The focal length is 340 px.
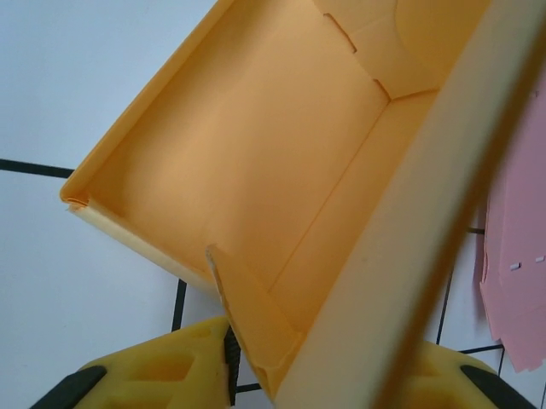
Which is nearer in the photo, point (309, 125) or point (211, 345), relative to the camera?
point (211, 345)

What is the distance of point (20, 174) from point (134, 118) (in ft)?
0.148

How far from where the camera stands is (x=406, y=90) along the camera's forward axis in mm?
176

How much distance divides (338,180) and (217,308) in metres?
0.091

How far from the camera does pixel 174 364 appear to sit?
7.1 cm

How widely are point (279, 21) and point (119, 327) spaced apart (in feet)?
0.509

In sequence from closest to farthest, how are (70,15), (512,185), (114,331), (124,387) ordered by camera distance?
1. (124,387)
2. (70,15)
3. (114,331)
4. (512,185)

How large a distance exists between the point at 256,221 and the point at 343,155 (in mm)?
60

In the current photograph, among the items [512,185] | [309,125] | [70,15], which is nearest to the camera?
[70,15]

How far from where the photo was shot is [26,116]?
119 millimetres

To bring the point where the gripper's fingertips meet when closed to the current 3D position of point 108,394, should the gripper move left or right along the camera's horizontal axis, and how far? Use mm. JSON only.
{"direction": "left", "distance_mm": 30}

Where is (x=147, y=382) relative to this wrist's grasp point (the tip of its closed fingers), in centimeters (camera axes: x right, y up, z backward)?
(-2.4, 0.4, 3.4)

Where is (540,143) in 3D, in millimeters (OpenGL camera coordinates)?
(230, 55, -287)

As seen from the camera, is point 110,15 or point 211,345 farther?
point 110,15

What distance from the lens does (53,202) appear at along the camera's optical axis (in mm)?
126

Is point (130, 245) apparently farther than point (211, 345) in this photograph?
Yes

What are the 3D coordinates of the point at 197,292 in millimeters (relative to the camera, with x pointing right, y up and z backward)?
(-35, -40, -158)

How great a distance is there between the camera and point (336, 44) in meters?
0.171

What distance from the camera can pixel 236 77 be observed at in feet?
0.496

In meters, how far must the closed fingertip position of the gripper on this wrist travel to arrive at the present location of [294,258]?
0.081

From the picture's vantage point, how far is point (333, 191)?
0.592ft

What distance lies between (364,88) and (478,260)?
177 mm

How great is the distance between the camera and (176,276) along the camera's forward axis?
5.96 inches

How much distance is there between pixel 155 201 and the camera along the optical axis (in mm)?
142

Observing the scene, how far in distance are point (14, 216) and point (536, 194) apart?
14.52 inches

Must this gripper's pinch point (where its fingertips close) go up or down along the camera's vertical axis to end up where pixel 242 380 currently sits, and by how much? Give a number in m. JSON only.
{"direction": "down", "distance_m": 0.056}

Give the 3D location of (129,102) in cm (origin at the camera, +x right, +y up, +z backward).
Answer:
(-5.8, 4.2, -13.4)
